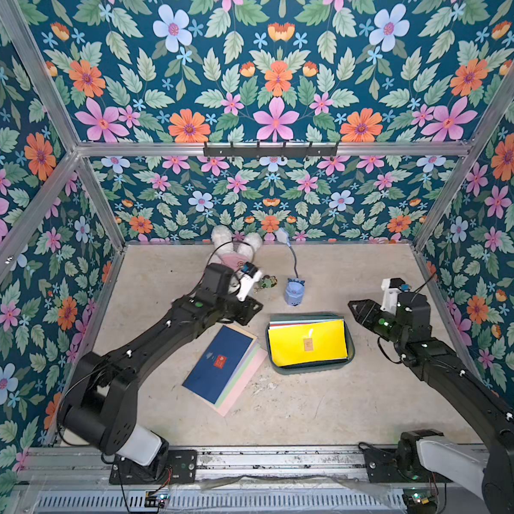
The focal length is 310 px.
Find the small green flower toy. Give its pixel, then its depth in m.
(269, 282), 1.086 m
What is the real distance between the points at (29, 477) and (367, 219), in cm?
126.0
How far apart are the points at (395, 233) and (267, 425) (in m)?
0.867
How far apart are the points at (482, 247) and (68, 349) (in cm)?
128.1
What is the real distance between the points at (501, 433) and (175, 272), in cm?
96.7
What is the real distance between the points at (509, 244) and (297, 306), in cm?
60.6
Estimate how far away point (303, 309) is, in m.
1.046
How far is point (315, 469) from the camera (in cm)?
75.7
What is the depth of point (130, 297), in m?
1.072
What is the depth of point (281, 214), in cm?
116.8
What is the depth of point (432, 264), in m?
1.193
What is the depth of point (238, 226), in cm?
120.5
